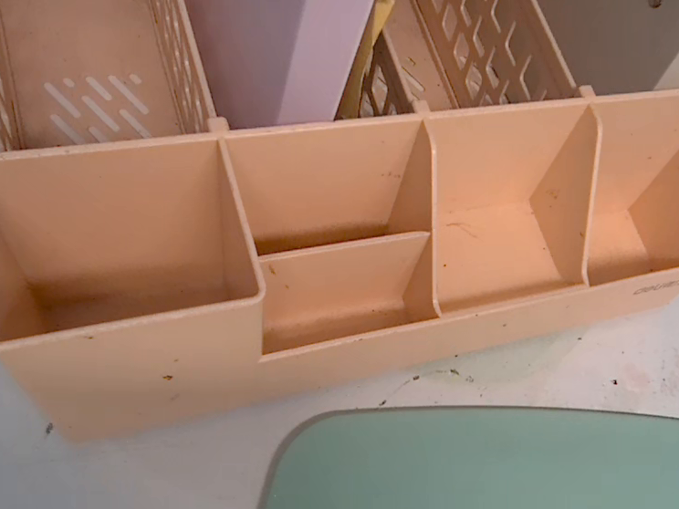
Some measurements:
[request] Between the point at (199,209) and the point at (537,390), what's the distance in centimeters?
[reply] Straight line: 18 centimetres.
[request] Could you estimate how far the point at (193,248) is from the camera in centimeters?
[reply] About 28 centimetres.
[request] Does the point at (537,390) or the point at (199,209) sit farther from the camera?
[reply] The point at (537,390).
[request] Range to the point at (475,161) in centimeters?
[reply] Around 28 centimetres.
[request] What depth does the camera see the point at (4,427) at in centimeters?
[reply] I'd say 27 centimetres.
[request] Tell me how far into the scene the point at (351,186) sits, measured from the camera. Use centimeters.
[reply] The camera is 27 centimetres from the point at (351,186).
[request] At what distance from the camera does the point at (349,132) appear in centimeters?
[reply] Approximately 25 centimetres.
